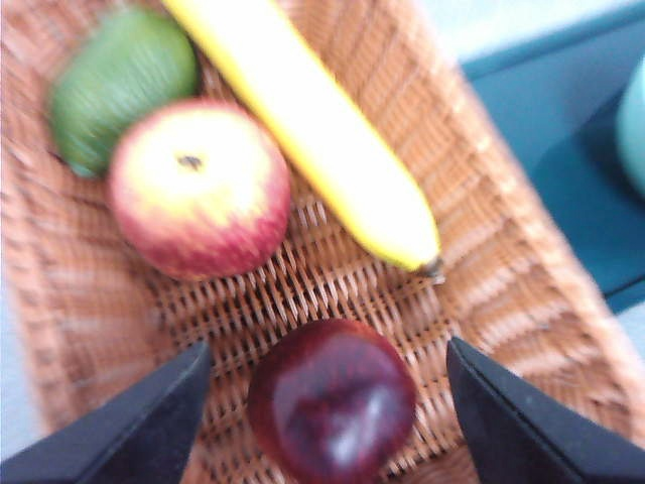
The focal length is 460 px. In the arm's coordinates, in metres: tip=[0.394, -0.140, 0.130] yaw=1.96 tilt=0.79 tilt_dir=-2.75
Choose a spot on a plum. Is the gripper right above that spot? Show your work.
Plum: at (333, 397)
Spot straight below the gripper: (334, 371)
Error right in the picture ≈ 0.000 m
Error up in the picture ≈ -0.009 m
Picture right, in the arm's axes = (cos(yaw), sin(yaw)) = (cos(1.96), sin(1.96)) = (-0.379, 0.925)
Picture up, in the arm's axes = (-sin(yaw), cos(yaw)) = (-0.925, -0.379)
Move = error right × picture right + error up × picture up = 0.000 × (-0.379, 0.925) + (-0.009) × (-0.925, -0.379) = (0.008, 0.003) m
Target = tip + move = (0.394, -0.140) + (0.008, 0.003) = (0.402, -0.137) m
Length of the move = √(0.008² + 0.003²) = 0.009 m
Lined up (within 0.02 m)? 0.009 < 0.02, so yes
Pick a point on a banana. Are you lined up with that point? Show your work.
Banana: at (307, 125)
Spot straight below the gripper: (334, 371)
Error right in the picture ≈ -0.010 m
Error up in the picture ≈ 0.108 m
Picture right, in the arm's axes = (cos(yaw), sin(yaw)) = (cos(1.96), sin(1.96)) = (-0.379, 0.925)
Picture up, in the arm's axes = (-sin(yaw), cos(yaw)) = (-0.925, -0.379)
Move = error right × picture right + error up × picture up = -0.010 × (-0.379, 0.925) + 0.108 × (-0.925, -0.379) = (-0.096, -0.050) m
Target = tip + move = (0.394, -0.140) + (-0.096, -0.050) = (0.298, -0.190) m
Length of the move = √((-0.096)² + (-0.050)²) = 0.108 m
Lined up (within 0.02 m)? 0.108 ≥ 0.02, so no
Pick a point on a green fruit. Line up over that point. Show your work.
Green fruit: at (123, 84)
Spot straight below the gripper: (334, 371)
Error right in the picture ≈ -0.088 m
Error up in the picture ≈ 0.120 m
Picture right, in the arm's axes = (cos(yaw), sin(yaw)) = (cos(1.96), sin(1.96)) = (-0.379, 0.925)
Picture up, in the arm's axes = (-sin(yaw), cos(yaw)) = (-0.925, -0.379)
Move = error right × picture right + error up × picture up = -0.088 × (-0.379, 0.925) + 0.120 × (-0.925, -0.379) = (-0.078, -0.127) m
Target = tip + move = (0.394, -0.140) + (-0.078, -0.127) = (0.316, -0.267) m
Length of the move = √((-0.078)² + (-0.127)²) = 0.149 m
Already lined up (within 0.02 m)? 0.149 ≥ 0.02, so no
